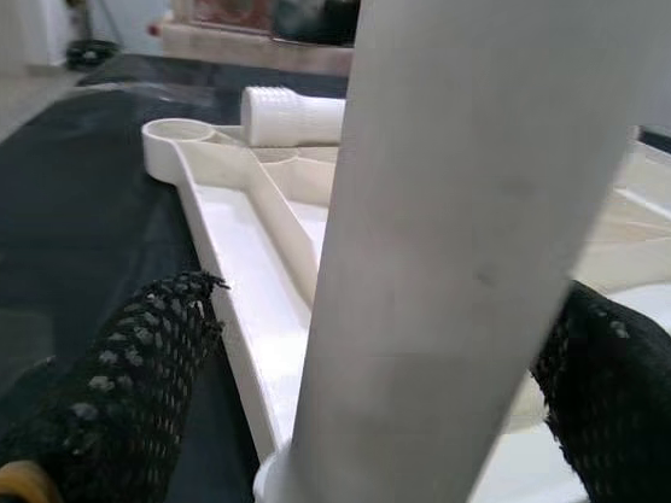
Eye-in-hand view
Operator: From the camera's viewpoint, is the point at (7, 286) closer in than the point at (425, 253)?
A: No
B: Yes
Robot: A
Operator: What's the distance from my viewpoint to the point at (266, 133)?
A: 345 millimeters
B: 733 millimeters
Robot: A
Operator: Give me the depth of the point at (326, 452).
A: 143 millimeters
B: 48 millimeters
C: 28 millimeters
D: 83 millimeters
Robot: D
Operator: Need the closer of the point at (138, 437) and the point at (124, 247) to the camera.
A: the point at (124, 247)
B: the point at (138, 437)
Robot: B
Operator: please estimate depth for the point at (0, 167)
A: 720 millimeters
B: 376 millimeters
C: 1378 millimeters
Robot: B
